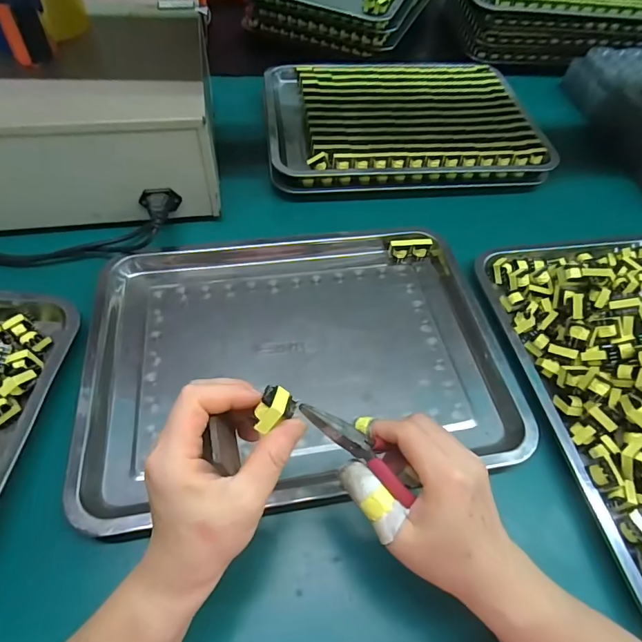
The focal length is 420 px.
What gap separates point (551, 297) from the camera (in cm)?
45.2

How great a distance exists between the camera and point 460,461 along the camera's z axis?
25.7cm

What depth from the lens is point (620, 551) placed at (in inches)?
12.60

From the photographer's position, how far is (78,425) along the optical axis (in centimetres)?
35.2

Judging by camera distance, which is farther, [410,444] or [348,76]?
[348,76]

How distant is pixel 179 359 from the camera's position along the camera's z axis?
1.359 ft

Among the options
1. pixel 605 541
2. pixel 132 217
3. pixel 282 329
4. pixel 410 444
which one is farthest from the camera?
pixel 132 217

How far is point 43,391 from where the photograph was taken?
0.365 meters

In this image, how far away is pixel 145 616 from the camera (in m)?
0.218

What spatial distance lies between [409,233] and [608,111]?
0.444m

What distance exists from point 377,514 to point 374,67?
0.677 meters

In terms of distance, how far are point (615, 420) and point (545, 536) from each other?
117 mm

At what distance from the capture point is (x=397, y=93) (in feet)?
2.082

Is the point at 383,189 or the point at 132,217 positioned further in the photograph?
the point at 383,189

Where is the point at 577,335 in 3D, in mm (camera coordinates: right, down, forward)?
(243, 13, 401)

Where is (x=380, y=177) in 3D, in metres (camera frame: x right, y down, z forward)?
(0.081, -0.196, 0.577)

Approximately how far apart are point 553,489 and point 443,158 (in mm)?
411

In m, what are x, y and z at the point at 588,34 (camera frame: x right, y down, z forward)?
(0.490, -0.524, 0.776)

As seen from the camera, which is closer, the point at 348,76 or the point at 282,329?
the point at 282,329

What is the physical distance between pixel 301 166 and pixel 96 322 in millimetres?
316

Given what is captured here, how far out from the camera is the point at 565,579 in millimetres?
326

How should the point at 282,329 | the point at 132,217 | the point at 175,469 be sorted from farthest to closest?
the point at 132,217 > the point at 282,329 > the point at 175,469

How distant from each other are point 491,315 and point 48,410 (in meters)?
0.429
